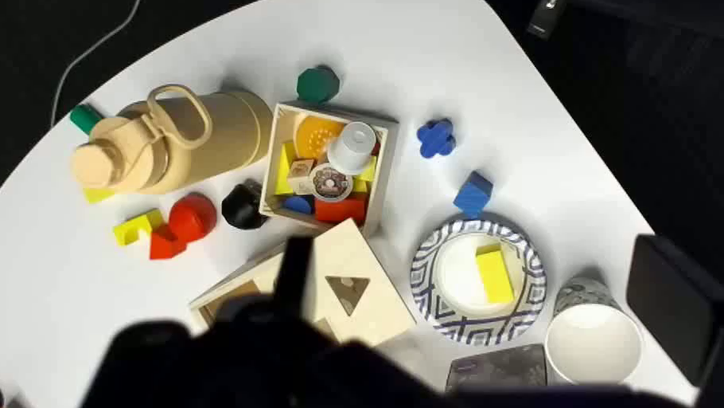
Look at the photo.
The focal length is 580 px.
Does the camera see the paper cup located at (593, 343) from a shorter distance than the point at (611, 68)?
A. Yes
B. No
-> A
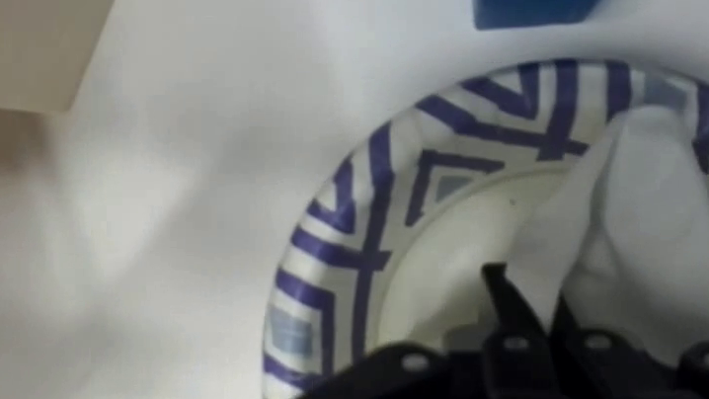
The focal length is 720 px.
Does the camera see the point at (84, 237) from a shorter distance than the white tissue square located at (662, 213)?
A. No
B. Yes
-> A
